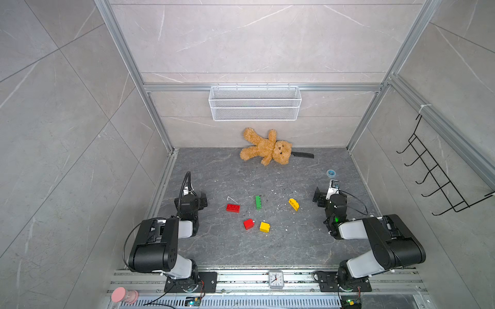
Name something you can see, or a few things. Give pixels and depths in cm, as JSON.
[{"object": "blue tape roll", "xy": [331, 173], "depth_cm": 110.3}, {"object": "small white clock", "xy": [276, 278], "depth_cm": 74.7}, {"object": "brown teddy bear", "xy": [269, 148], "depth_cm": 113.4}, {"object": "black comb", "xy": [304, 155], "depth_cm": 119.6}]
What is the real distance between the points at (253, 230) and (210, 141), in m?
0.642
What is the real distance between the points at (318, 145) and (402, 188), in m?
0.530
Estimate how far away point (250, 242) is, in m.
0.858
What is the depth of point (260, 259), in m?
0.809
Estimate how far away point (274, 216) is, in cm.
93.6
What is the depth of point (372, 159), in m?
1.076
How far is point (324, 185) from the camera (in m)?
1.051
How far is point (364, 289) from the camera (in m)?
0.734
